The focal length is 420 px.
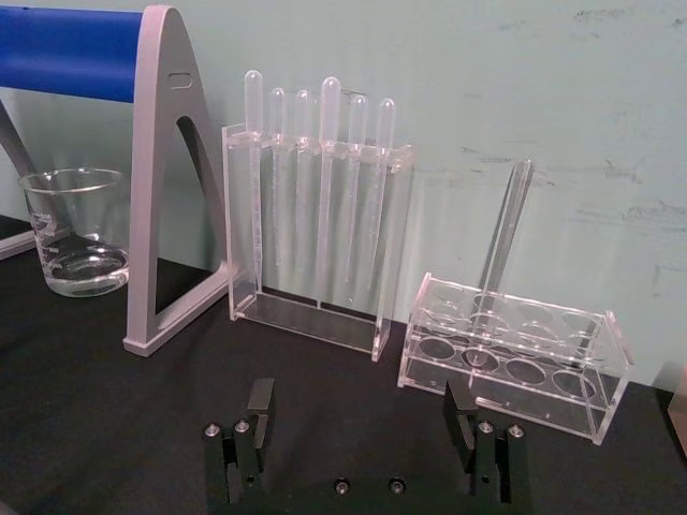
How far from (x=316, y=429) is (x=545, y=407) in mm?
184

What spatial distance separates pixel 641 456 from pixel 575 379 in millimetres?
72

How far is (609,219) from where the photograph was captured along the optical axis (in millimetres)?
334

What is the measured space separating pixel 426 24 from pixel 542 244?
0.20 metres

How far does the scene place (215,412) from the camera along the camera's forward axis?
12.28 inches

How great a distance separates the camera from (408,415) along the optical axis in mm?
324

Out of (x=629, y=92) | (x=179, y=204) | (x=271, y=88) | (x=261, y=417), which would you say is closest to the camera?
(x=261, y=417)

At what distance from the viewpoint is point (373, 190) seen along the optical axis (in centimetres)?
39.8

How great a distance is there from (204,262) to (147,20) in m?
0.28

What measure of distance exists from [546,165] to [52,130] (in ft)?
1.87

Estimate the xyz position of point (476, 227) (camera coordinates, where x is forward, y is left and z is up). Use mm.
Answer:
(377, -121, 27)

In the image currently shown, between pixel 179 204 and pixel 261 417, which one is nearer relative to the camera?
pixel 261 417

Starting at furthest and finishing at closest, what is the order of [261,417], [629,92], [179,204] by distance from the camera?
[179,204] > [629,92] > [261,417]

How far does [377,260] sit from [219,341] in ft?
0.56

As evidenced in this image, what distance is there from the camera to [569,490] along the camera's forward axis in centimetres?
27.5

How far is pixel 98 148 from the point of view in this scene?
1.681ft

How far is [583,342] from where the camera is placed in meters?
0.38

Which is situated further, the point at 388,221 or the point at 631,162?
the point at 388,221

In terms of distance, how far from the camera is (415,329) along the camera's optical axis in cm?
40.5

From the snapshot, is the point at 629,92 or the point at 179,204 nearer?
the point at 629,92

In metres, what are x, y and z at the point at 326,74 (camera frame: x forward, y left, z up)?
(0.374, 0.012, 0.163)

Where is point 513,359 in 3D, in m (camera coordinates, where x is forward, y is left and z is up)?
(0.380, -0.156, -0.092)

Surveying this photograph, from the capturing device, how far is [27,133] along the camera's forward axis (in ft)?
1.79
